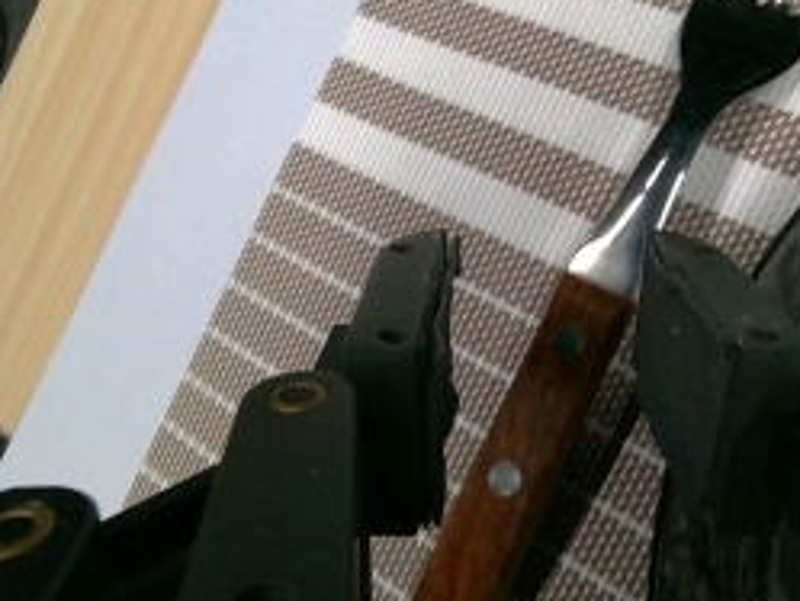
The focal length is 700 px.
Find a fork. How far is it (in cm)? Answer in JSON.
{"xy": [759, 8], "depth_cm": 13.2}
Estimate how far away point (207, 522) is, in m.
0.06
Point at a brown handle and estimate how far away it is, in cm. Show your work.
Location: (496, 512)
Edge pixels: (469, 470), (545, 504)
Size in pixels = √((545 − 469)² + (504 − 470)²) = 83 px
Actual size ≈ 1.4 cm
Depth = focal length × actual size / size in pixels = 700 × 1.4 / 83 = 11.8 cm
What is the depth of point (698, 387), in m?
0.08
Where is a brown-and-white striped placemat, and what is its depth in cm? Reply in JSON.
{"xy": [489, 107], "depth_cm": 14.9}
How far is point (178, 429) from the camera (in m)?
0.17
